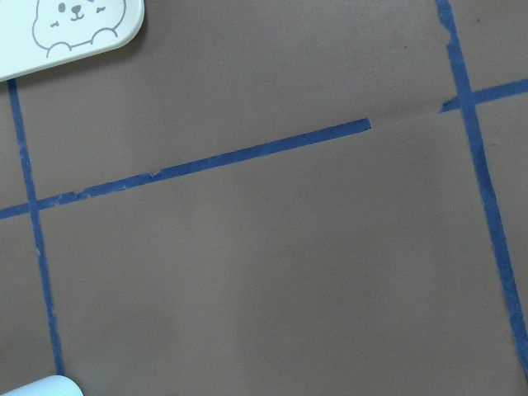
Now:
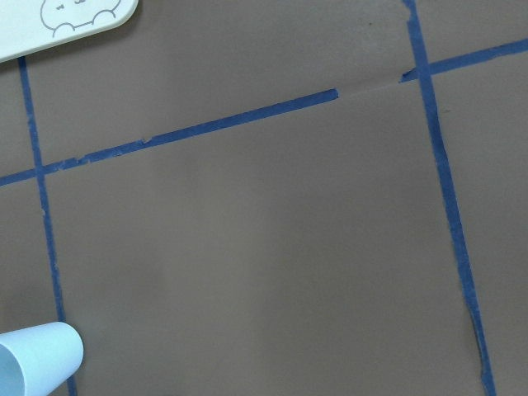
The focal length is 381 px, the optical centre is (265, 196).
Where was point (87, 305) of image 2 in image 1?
[88, 356]
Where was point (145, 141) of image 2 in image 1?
[153, 174]
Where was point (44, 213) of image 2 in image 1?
[39, 253]
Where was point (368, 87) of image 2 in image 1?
[404, 117]
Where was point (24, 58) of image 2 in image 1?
[14, 81]
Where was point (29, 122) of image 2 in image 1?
[21, 151]
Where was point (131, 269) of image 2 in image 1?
[138, 317]
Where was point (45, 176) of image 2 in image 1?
[40, 211]
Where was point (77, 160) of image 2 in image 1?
[75, 194]
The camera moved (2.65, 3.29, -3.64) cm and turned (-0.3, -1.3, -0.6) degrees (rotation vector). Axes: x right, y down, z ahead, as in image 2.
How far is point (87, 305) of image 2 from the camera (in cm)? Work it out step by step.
Same point in image 1: (88, 356)
Lens distortion: small
With the camera's turn undone = (88, 356) rotated by (0.3, 1.3, 0.6) degrees = (97, 350)
Shift in y = 350 - 305 = 45 px
Pixels from centre = 350 - 196 = 154 px
Depth = (focal length * move down - pixels from centre * move ahead) / shift = (381 * 3.29 - 154 * (-3.64)) / 45 = (1253.49 - (-560.56)) / 45 = 1814.05 / 45 = 40.3 cm
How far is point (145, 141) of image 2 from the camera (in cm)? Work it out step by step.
Same point in image 1: (153, 174)
Lens distortion: small
With the camera's turn undone = (153, 174) rotated by (0.3, 1.3, 0.6) degrees = (163, 171)
Shift in y = 171 - 141 = 30 px
Pixels from centre = 171 - 196 = -25 px
Depth = (focal length * move down - pixels from centre * move ahead) / shift = (381 * 3.29 - (-25) * (-3.64)) / 30 = (1253.49 - 91) / 30 = 1162.49 / 30 = 38.7 cm
